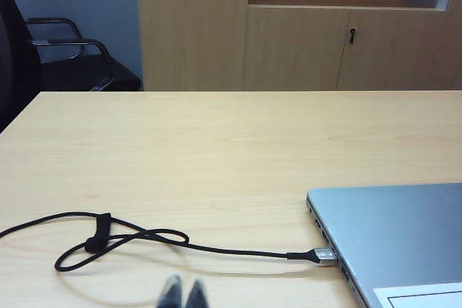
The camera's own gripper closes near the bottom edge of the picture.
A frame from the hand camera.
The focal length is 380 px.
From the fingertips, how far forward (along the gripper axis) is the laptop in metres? 0.188 m
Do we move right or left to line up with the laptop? right
